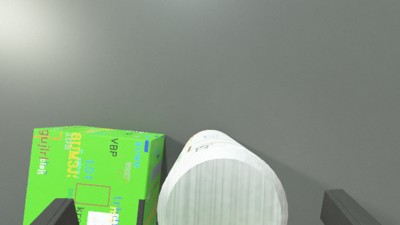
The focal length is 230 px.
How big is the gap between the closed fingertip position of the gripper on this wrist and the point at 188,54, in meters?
0.166

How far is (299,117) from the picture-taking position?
0.224 meters

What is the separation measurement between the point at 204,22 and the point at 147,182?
15.7 centimetres

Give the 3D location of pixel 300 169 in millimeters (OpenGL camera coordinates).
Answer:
(97, -54, -223)

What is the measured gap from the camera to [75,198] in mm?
163

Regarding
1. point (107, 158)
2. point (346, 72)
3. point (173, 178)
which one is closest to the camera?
point (173, 178)

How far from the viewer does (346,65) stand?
0.225 m

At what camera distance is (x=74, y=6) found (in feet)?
0.748

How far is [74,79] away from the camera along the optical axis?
0.743 feet

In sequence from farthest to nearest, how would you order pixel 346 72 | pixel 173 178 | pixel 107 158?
pixel 346 72 > pixel 107 158 > pixel 173 178

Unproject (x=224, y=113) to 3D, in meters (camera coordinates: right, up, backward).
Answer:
(0.023, -0.001, -0.225)

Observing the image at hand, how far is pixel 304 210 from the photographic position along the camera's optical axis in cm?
22.2

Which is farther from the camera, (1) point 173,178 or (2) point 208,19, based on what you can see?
(2) point 208,19

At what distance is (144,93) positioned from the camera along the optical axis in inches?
8.88

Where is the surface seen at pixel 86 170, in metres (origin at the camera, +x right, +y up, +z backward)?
(-0.080, -0.041, -0.163)

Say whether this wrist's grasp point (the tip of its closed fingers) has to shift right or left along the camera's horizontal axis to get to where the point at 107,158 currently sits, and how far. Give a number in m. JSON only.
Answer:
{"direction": "left", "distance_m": 0.065}

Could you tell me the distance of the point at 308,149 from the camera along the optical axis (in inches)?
8.79

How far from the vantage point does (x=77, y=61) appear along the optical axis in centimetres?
22.7

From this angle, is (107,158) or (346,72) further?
(346,72)

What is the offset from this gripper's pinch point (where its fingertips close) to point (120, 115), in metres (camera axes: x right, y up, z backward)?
(-0.078, 0.034, -0.136)

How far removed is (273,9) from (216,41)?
0.208 ft

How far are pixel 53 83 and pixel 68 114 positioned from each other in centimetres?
3.4

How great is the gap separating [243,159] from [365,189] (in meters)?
0.201

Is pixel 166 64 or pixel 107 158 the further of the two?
pixel 166 64

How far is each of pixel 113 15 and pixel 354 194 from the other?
0.290m

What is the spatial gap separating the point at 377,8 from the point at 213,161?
0.811 feet
